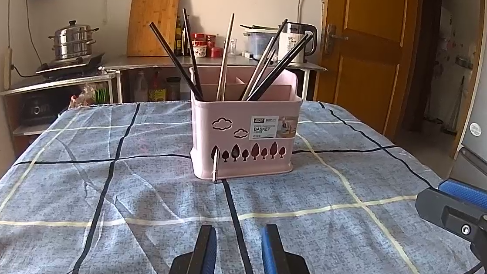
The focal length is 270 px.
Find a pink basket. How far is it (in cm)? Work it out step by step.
Location: (252, 136)
Endpoints: (192, 122), (296, 123)
Span in pixels = sqrt((296 - 192)^2 + (123 - 122)^2) = 104 px
Real span: about 14.3 cm
Depth = focal length * real span / span in pixels = 270 * 14.3 / 104 = 37.1 cm
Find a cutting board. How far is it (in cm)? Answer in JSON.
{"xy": [158, 6], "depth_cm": 139.9}
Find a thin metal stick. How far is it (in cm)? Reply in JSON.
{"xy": [223, 75], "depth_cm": 35.3}
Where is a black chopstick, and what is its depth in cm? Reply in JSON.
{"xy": [184, 75], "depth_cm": 30.4}
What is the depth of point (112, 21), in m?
1.410
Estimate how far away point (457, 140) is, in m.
2.230
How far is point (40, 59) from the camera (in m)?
1.349
